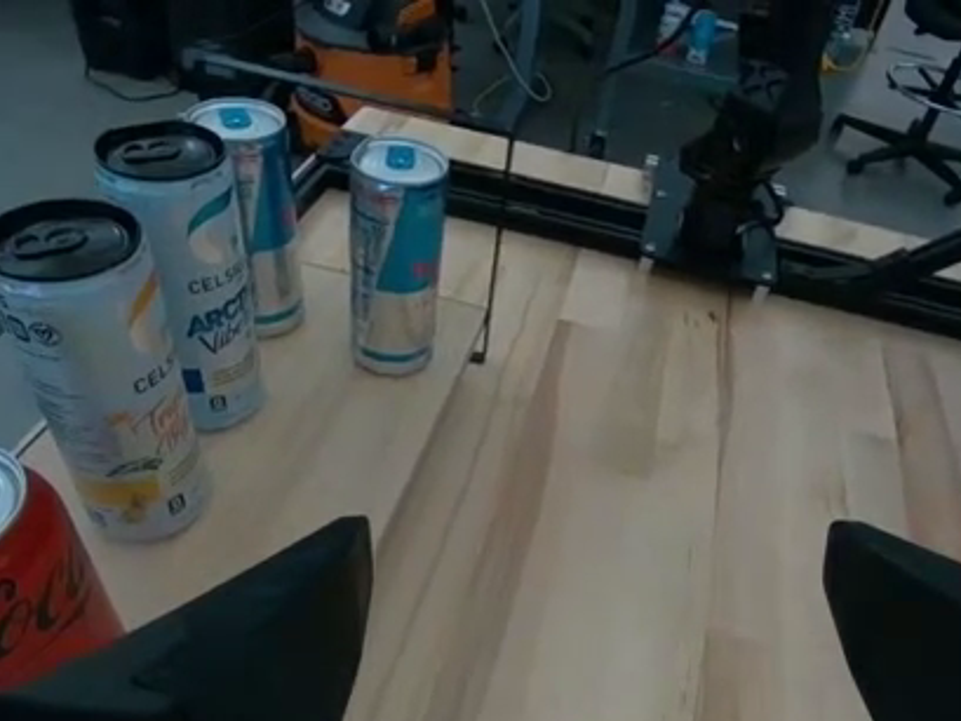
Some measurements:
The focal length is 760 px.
In the end effector frame, the vertical misalignment between the approach axis and the Red Bull can at (400,167) is 5 cm up.
Measured left/right from the fingertips, the silver can at (62,247) sits 19 cm to the left.
To be in line with the Red Bull can at (400,167), the fingertips should slide 9 cm to the left.
From the wrist cam's viewpoint, getting the tool on the silver can at (62,247) means going up.
